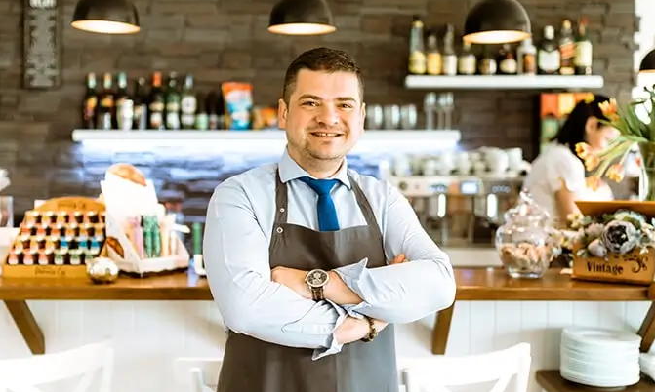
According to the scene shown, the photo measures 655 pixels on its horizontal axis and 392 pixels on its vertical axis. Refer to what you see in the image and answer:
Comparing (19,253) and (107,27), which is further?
(107,27)

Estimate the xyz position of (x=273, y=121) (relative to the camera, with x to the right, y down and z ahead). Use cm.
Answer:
(-36, -50, 515)

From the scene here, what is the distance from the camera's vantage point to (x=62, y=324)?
2.58m

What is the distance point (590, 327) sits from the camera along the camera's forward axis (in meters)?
2.71

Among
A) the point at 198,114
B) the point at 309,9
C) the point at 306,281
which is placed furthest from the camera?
the point at 198,114

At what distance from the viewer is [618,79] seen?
17.8 ft

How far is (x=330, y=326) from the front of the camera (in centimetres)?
167

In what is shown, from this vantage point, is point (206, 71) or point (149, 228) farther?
point (206, 71)

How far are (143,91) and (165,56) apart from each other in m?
0.29

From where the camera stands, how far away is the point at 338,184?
1.88 meters

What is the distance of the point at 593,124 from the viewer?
4.13 meters

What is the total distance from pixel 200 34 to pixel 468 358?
3815 millimetres

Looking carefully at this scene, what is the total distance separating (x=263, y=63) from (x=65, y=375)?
361 cm

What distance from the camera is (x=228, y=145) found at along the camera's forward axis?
5223 millimetres

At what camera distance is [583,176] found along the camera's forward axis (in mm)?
4188

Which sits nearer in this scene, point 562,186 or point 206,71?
point 562,186

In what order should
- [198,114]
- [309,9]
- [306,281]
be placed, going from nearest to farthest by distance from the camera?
[306,281], [309,9], [198,114]

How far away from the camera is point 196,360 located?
6.39ft

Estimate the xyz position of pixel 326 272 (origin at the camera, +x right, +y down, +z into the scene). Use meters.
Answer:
(0.00, 0.17, 1.73)

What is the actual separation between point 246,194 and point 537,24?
161 inches

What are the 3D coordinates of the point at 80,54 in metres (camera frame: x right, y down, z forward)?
(-1.71, -0.98, 5.24)

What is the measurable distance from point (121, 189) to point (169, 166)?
274cm

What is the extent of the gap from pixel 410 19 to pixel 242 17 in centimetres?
115
